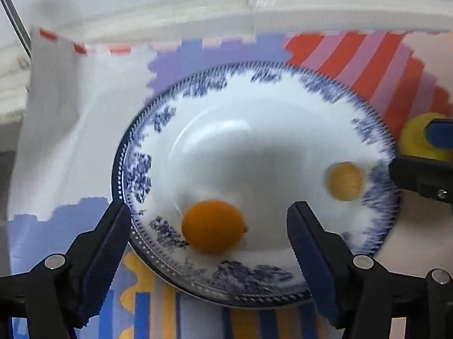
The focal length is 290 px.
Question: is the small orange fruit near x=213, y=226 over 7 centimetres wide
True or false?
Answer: false

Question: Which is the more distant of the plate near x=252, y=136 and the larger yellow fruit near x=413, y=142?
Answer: the plate

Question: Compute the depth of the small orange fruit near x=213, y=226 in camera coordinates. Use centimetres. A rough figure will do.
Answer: 15 centimetres

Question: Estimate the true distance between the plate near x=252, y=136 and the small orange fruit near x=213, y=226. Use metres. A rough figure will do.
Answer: 0.09 metres

